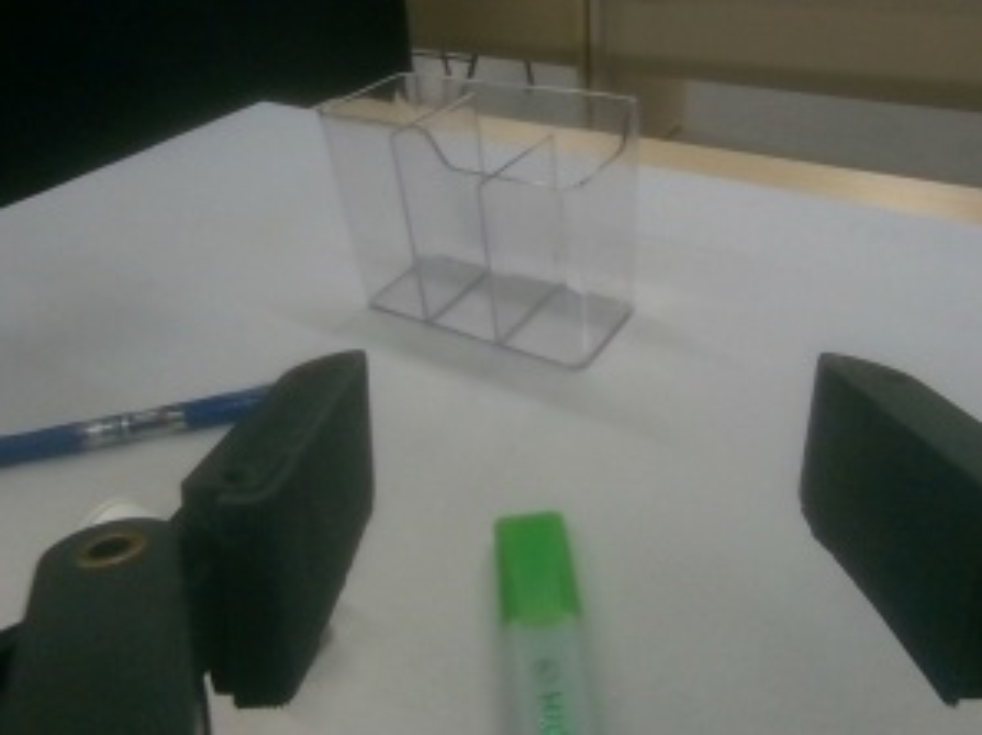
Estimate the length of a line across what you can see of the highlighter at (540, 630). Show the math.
Physical size ~ 2.2 cm
Edges: (501, 635), (580, 626)
Size in the image = sqrt((580 - 501)**2 + (635 - 626)**2) = 80 px
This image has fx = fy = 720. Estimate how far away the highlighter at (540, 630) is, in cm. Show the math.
Distance from the camera = focal length * physical size / size in the image = 720 * 2.2 / 80 = 19.8 cm
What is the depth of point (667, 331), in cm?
33.3
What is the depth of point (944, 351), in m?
0.308
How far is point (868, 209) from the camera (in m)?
0.415
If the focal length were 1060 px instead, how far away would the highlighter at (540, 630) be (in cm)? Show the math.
Distance from the camera = focal length * physical size / size in the image = 1060 * 2.2 / 80 = 29.1 cm
